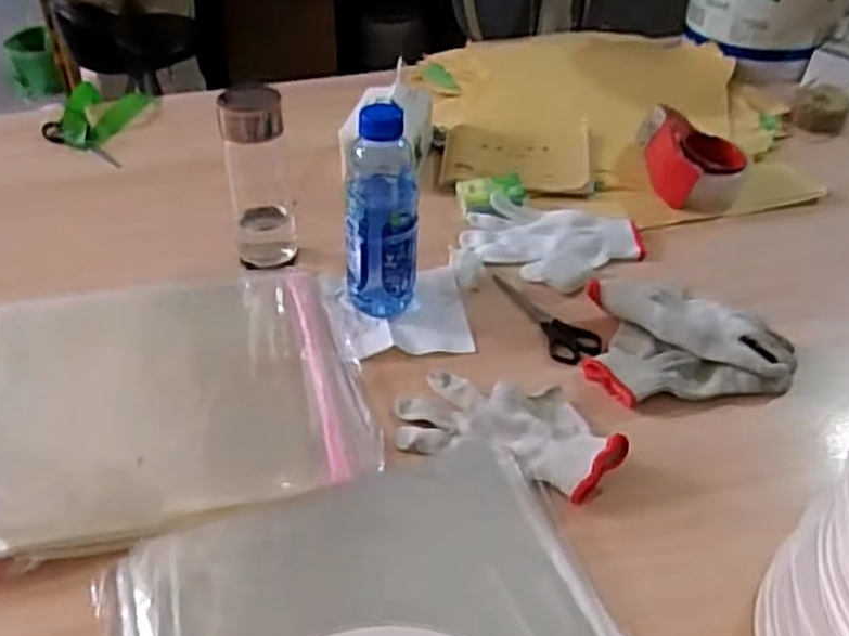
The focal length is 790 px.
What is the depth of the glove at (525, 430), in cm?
67.0
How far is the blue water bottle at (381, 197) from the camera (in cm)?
75.5
